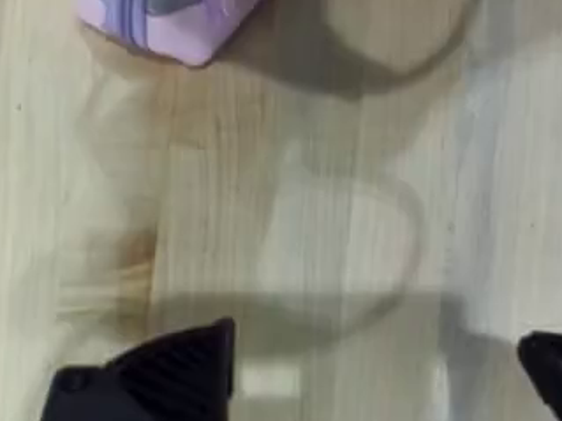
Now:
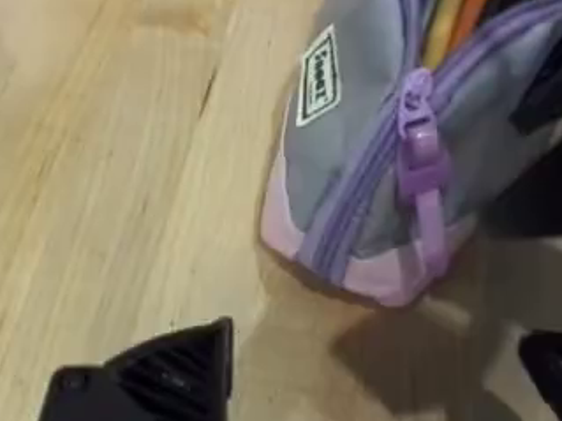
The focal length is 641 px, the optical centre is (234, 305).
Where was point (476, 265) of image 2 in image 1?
[276, 8]
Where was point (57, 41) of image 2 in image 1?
out of view
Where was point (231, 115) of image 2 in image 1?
out of view
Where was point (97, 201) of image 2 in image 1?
out of view
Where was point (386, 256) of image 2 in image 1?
[166, 17]
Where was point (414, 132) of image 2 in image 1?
out of view
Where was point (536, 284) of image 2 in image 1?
[330, 17]
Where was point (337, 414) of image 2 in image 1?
[156, 160]
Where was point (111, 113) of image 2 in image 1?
out of view
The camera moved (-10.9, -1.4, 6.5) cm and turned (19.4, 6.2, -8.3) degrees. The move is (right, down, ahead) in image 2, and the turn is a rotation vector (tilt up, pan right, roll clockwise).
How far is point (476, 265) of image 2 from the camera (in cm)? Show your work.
In image 1: (276, 8)
Lens distortion: small
Corrected for the turn = (276, 8) rotated by (-19.4, -6.2, 8.3) degrees = (229, 247)
Disparity in x = 229 - 476 = -247 px
Pixels from centre = 229 - 234 = -5 px
Depth = (focal length · move right - pixels from centre · move ahead) / disparity = (641 · (-10.9) - (-5) · 6.5) / (-247) = (-6986.9 - (-32.5)) / (-247) = -6954.4 / (-247) = 28.2 cm
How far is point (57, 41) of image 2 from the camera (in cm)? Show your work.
In image 1: out of view, so can't triangulate
Depth ≈ 31.5 cm
